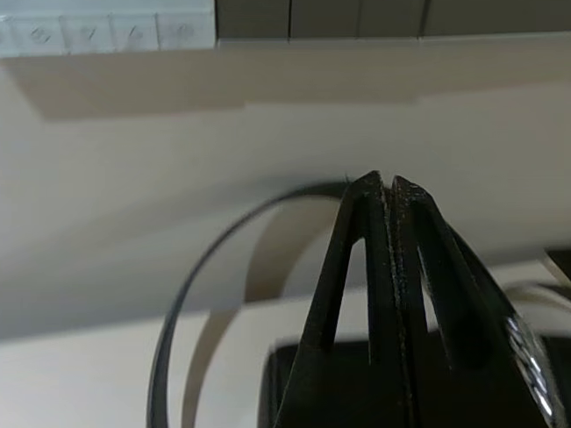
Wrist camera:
### Assess if pixel 42,294 is at a larger distance from the camera than pixel 122,33. Return a boolean.
True

### Let me know how far beyond pixel 535,350 pixel 31,282 sits along the viewing direction. Tell me briefly.
It's 7.4 cm farther away.

### Is pixel 161,10 or pixel 450,123 the nearer one? Tell me briefly.
Closer: pixel 161,10

### Judge whether pixel 61,395 lies more than 22 cm away from the camera. Return a boolean.
True

